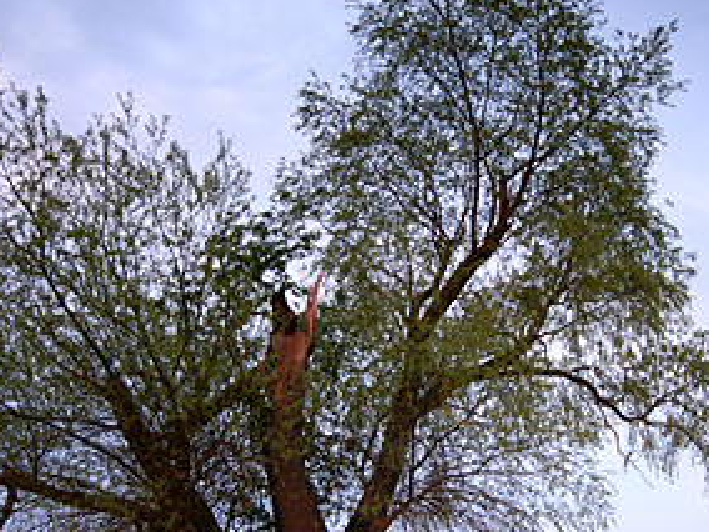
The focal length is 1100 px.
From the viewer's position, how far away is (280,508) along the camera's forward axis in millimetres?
15174

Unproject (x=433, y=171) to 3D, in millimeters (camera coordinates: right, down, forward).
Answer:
(1146, -1356, 15964)

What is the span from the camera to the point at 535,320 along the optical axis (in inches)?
577

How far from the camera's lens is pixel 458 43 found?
630 inches

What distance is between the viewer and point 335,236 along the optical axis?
15.6 m

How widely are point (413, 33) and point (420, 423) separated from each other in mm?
5741

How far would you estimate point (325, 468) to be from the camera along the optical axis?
612 inches

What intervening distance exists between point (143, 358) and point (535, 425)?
4.87 m

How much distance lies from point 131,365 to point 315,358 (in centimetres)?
280

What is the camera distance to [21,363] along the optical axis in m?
13.8

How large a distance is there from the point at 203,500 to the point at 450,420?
3.48 m

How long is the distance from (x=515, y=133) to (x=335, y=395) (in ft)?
15.1

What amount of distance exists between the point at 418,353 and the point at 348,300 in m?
2.11

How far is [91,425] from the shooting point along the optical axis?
1427 centimetres

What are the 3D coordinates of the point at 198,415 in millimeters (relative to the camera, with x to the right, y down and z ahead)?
(-1915, 1861, 13733)

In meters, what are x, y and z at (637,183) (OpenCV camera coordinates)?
(4.11, -1.20, 15.78)

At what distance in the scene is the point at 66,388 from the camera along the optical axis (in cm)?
1387

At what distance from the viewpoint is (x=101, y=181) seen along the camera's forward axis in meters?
14.5
